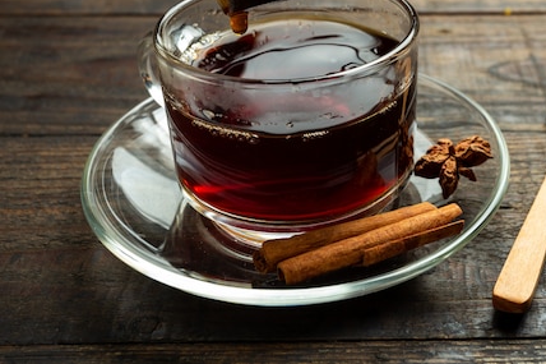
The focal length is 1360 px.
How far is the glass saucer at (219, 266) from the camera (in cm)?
47.1
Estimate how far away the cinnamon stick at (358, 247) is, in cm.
43.9
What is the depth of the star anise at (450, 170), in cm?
49.2
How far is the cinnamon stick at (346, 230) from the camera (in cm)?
44.6
